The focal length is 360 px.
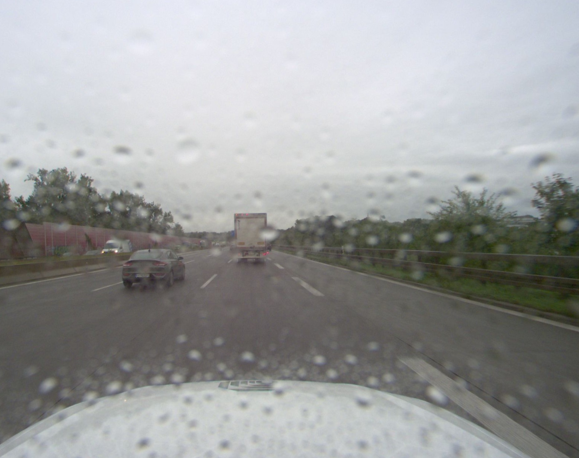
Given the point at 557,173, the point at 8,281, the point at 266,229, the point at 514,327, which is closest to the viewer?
the point at 514,327

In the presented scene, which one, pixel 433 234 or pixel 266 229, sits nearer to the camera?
pixel 433 234

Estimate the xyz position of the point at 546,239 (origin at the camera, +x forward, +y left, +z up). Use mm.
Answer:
(13670, -8614, -387)

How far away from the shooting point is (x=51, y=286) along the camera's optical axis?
13.5 m

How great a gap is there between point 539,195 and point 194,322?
48.2 ft

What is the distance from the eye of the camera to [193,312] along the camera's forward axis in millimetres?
7882

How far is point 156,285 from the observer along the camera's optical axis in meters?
11.2

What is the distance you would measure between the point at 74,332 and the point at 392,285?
10.4 meters

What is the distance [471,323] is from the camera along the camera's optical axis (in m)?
7.12

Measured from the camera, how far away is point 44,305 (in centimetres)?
885

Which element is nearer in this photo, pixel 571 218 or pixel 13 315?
pixel 13 315

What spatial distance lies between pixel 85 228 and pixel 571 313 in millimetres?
73294

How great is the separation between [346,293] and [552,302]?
192 inches

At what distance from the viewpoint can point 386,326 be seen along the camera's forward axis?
22.4 ft

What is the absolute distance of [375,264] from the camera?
20.4 meters

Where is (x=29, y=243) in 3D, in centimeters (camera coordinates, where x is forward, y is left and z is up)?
(4787, 3774, -203)

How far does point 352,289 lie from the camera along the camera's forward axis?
12.2 m

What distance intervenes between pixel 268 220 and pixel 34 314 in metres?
20.8

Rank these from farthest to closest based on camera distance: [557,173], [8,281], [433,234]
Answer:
[433,234] > [557,173] > [8,281]

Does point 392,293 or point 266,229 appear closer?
point 392,293

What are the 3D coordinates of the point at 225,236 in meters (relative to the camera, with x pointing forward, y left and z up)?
(27.49, 5.10, -0.56)

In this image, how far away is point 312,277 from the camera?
16515mm

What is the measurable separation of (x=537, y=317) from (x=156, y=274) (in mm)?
9740
